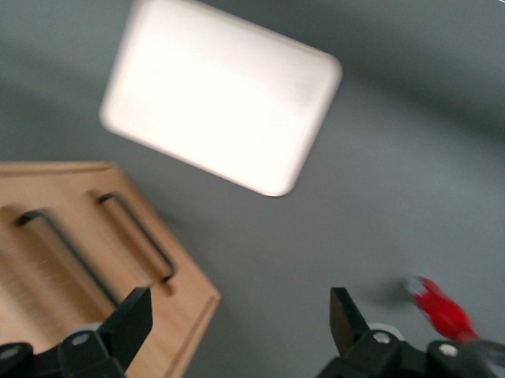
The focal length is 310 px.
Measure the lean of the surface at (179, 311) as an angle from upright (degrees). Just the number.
2

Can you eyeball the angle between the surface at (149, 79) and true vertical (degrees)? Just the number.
90

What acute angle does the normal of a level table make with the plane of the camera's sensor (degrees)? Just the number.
80

